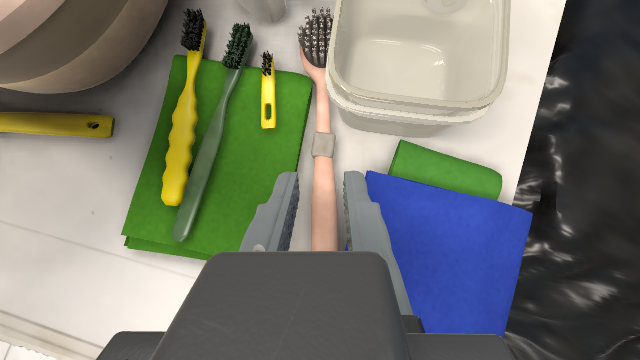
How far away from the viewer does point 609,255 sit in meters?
0.30

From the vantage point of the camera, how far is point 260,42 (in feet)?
0.87

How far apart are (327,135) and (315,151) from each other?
1.7 centimetres

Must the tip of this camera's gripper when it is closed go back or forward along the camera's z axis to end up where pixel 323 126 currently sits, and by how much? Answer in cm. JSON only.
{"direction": "forward", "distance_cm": 6.9}

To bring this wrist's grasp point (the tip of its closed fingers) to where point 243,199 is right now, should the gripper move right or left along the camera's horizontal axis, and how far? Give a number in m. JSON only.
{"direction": "left", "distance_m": 0.061}

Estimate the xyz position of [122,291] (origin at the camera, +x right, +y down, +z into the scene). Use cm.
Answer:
(-15.7, 8.9, 23.0)

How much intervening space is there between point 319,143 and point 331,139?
10 mm

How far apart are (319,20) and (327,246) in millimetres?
191

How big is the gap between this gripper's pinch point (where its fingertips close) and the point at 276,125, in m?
0.09

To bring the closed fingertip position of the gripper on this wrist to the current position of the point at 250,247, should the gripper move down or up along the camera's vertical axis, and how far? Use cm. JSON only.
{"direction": "down", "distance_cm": 2.1}

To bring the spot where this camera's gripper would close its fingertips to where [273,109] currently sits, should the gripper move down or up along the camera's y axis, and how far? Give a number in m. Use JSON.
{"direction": "up", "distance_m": 0.060}

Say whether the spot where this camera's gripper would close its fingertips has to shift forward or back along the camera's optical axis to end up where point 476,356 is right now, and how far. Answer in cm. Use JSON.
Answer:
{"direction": "back", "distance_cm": 11.4}

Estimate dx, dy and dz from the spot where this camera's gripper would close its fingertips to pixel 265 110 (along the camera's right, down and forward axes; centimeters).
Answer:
(-4.6, -6.0, 7.0)

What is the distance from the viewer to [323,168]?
231mm

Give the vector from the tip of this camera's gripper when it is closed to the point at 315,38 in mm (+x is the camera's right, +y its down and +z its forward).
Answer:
(-4, -119, 70)

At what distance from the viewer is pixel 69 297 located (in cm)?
23.1

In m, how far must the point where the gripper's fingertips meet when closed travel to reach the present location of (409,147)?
0.10

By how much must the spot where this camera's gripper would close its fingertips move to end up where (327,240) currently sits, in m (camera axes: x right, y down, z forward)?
(0.005, 0.043, 0.051)

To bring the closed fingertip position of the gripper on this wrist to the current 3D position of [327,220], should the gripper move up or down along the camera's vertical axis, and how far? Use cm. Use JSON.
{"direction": "down", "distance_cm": 2.9}

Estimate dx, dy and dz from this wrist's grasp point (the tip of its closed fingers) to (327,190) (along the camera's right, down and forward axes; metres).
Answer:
(0.005, 0.006, 0.059)
